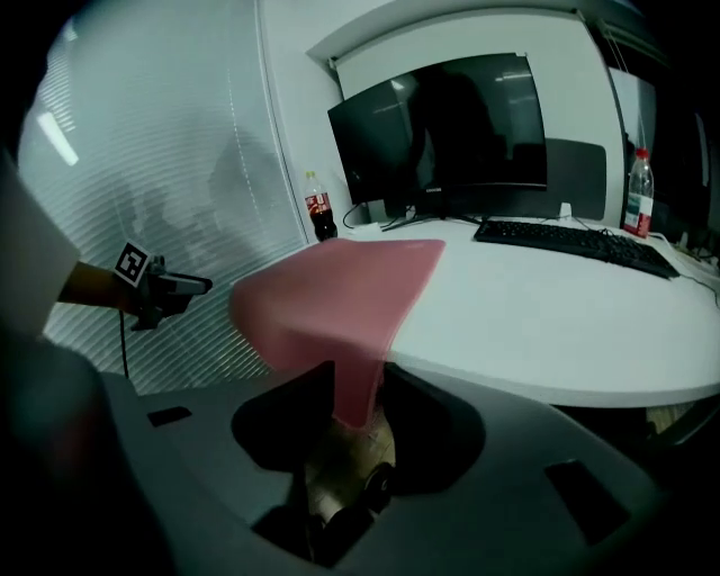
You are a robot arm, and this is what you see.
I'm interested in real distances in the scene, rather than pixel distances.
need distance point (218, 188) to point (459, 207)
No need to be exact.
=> About 765 millimetres apart.
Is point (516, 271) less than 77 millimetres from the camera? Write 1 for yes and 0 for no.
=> 0
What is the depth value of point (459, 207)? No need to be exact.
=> Maybe 480 millimetres.
